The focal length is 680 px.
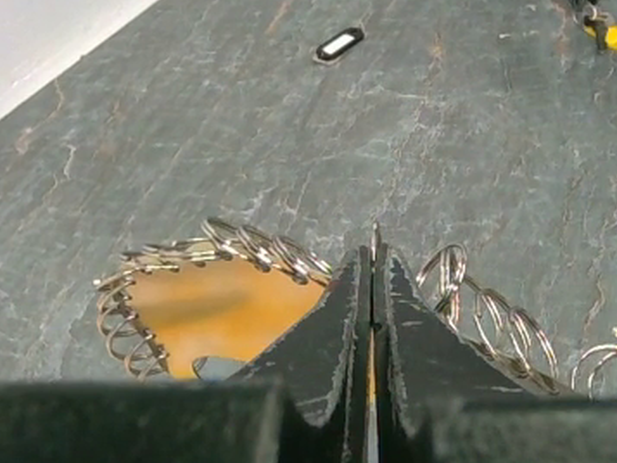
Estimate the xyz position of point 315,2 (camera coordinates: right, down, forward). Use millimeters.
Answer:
(7, -221, 644)

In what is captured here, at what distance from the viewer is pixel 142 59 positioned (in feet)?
2.122

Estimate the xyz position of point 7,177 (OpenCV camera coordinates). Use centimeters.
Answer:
(-24.1, -4.5, 57.3)

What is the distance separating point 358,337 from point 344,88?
45.9 centimetres

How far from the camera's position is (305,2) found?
64.8 centimetres

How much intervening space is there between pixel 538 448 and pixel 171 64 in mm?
632

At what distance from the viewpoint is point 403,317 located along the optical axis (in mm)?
105

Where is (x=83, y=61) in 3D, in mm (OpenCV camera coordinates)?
(-216, -166, 670)

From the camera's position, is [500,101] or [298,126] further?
[298,126]

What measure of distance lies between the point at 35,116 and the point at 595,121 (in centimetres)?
47.5

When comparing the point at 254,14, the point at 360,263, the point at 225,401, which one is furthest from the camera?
the point at 254,14

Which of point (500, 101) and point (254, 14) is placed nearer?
point (500, 101)

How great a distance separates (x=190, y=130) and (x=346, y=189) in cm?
15.8

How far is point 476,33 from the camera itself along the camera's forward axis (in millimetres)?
549

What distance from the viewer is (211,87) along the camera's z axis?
58.8cm

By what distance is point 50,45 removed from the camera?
68.3 cm

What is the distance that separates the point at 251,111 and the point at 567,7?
0.920 feet

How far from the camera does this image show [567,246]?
38.8 cm

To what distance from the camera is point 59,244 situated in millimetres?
503

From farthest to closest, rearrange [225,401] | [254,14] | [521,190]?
[254,14] > [521,190] > [225,401]

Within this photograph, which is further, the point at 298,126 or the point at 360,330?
the point at 298,126

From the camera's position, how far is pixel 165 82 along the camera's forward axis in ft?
2.006

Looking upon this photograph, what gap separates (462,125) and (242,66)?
218 millimetres
